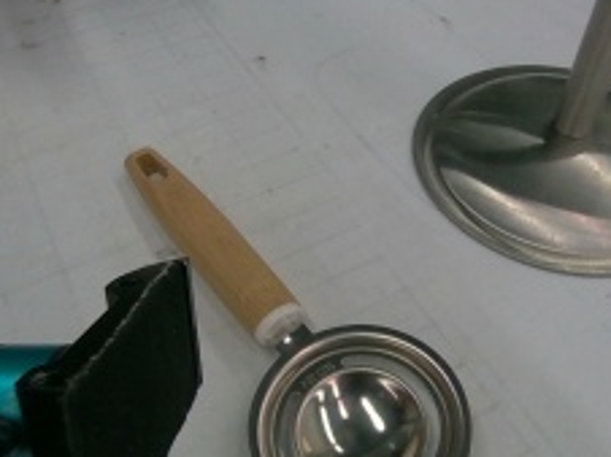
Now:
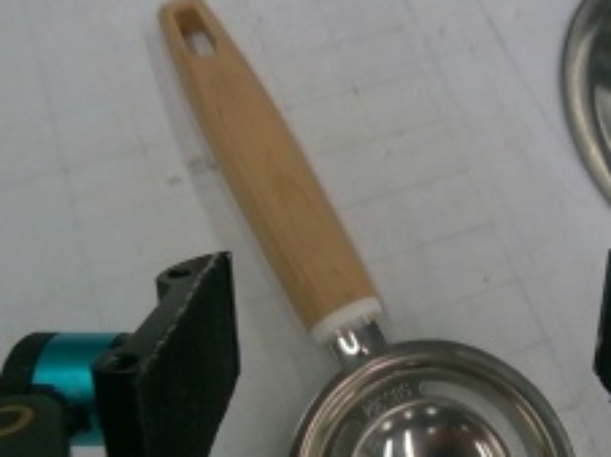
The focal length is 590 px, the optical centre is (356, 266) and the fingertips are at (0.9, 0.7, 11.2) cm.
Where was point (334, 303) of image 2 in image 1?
[268, 308]
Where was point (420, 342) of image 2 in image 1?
[338, 328]
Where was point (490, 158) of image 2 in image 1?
[373, 217]
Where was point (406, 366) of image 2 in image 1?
[331, 347]
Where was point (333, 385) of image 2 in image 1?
[276, 369]
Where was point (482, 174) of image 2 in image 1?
[368, 227]
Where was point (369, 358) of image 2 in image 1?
[301, 346]
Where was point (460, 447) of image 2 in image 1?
[377, 392]
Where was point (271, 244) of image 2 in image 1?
[219, 283]
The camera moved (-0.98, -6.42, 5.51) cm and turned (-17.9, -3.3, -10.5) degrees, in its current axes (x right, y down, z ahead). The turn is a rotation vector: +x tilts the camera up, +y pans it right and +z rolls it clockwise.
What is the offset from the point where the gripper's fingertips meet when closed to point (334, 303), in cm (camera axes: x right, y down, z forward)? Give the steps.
Match in image 1: (268, 308)
Lens distortion: small
Without the rotation = (268, 308) rotated by (17.9, 3.3, 10.5) degrees = (311, 108)
Parallax in y = 108 − 303 = -195 px
Pixels from centre = 108 − 266 = -158 px
Depth = (focal length × move down − pixels from centre × move ahead) ÷ parallax = (590 × (-6.42) − (-158) × 5.51) ÷ (-195) = (-3787.8 − (-870.58)) ÷ (-195) = -2917.22 ÷ (-195) = 15.0 cm
Right of the camera = (x − centre x) × depth ÷ focal length = (334 − 356) × 15.0 ÷ 590 = -0.6 cm
Down from the camera = (y − centre y) × depth ÷ focal length = (303 − 266) × 15.0 ÷ 590 = 0.9 cm
From the fingertips = (right, down, depth) − fingertips = (-0.6, 0.9, 15.0) − (0.9, 0.7, 11.2) = (-1.5, 0.2, 3.8) cm
If I closed now, would that point be between the fingertips? no
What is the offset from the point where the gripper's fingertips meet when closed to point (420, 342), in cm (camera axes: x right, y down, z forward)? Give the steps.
Match in image 1: (338, 328)
Lens distortion: small
Without the rotation = (338, 328) rotated by (17.9, 3.3, 10.5) degrees = (378, 141)
Parallax in y = 141 − 342 = -201 px
Pixels from centre = 141 − 266 = -125 px
Depth = (focal length × move down − pixels from centre × move ahead) ÷ parallax = (590 × (-6.42) − (-125) × 5.51) ÷ (-201) = (-3787.8 − (-688.75)) ÷ (-201) = -3099.05 ÷ (-201) = 15.4 cm
Right of the camera = (x − centre x) × depth ÷ focal length = (420 − 356) × 15.4 ÷ 590 = 1.7 cm
Down from the camera = (y − centre y) × depth ÷ focal length = (342 − 266) × 15.4 ÷ 590 = 2.0 cm
From the fingertips = (right, down, depth) − fingertips = (1.7, 2.0, 15.4) − (0.9, 0.7, 11.2) = (0.8, 1.3, 4.2) cm
If I closed now, would that point be between the fingertips? no
